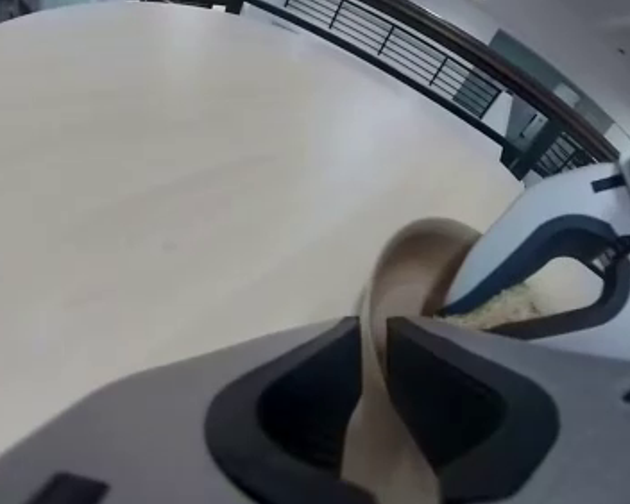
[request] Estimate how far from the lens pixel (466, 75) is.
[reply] 134.2 inches.
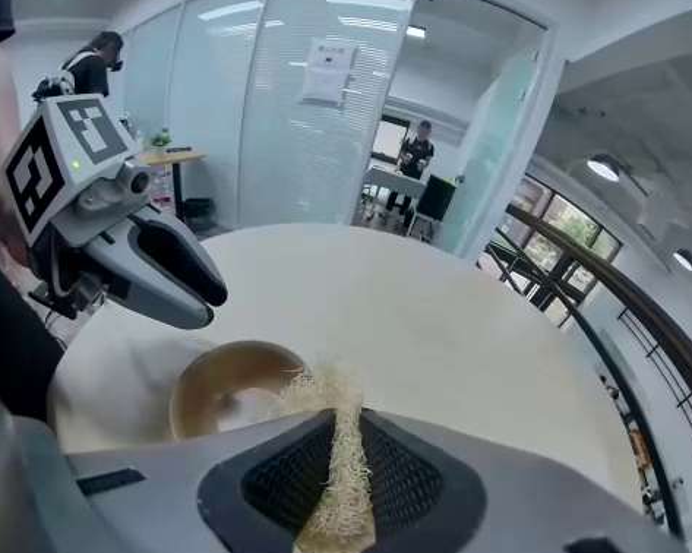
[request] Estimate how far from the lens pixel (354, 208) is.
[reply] 62.4 inches.
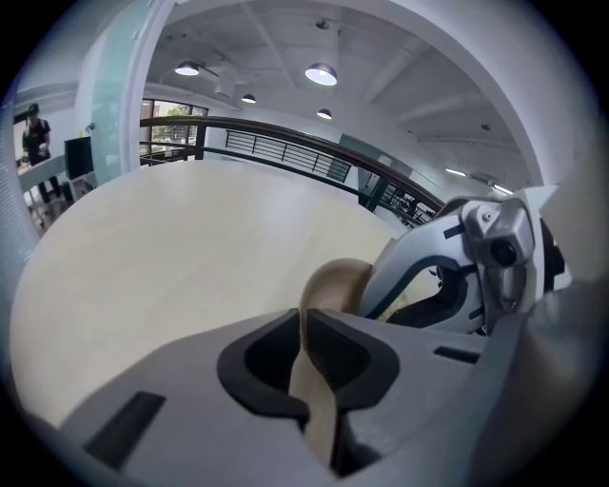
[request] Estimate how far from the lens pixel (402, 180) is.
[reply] 28.8 inches.
